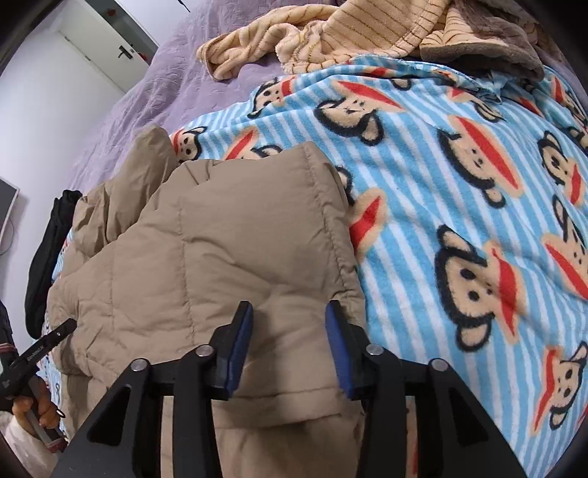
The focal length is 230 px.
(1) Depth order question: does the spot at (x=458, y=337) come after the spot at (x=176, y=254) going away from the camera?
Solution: No
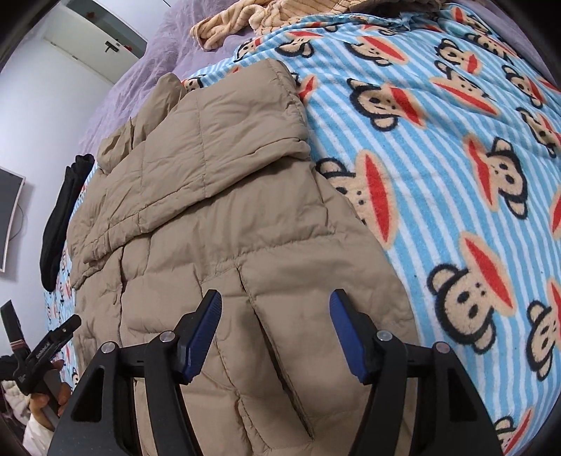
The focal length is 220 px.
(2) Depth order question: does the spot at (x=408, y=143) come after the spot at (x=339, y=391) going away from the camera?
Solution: Yes
